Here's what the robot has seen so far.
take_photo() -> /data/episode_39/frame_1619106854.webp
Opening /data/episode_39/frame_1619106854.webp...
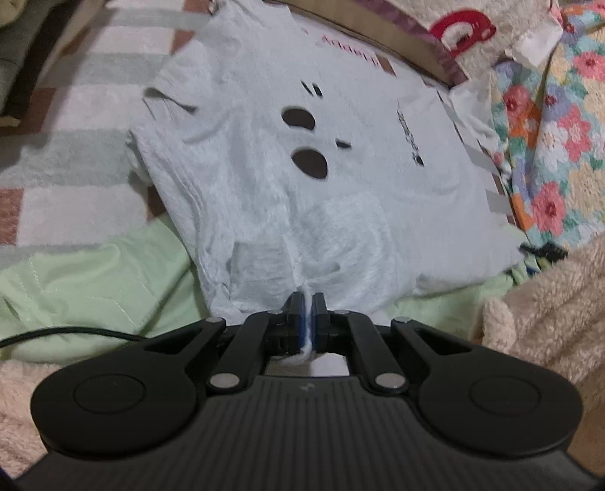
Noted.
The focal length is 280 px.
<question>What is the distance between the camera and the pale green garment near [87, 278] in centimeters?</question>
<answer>13.6</answer>
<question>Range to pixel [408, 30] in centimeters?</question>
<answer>51.0</answer>
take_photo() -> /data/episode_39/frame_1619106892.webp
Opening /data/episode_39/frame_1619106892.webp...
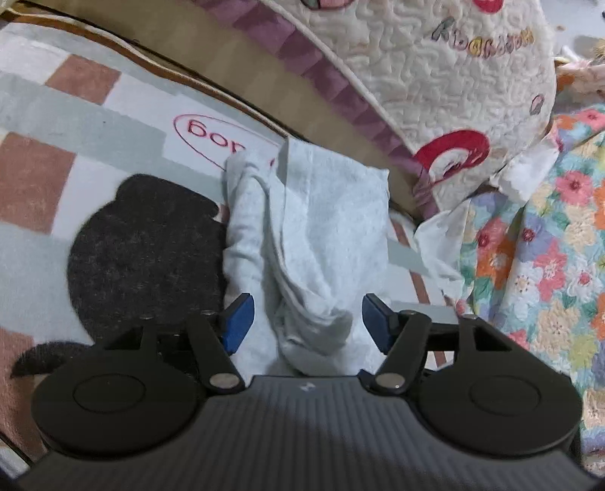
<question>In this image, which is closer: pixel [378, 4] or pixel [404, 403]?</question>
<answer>pixel [404, 403]</answer>
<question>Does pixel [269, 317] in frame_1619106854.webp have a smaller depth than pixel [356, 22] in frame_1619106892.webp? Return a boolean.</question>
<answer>True</answer>
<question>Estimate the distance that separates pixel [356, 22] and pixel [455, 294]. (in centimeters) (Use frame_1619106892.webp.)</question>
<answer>69.3</answer>
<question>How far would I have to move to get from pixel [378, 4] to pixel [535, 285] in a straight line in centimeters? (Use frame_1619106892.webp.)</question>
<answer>76.7</answer>
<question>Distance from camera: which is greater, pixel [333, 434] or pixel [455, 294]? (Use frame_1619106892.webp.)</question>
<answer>pixel [455, 294]</answer>
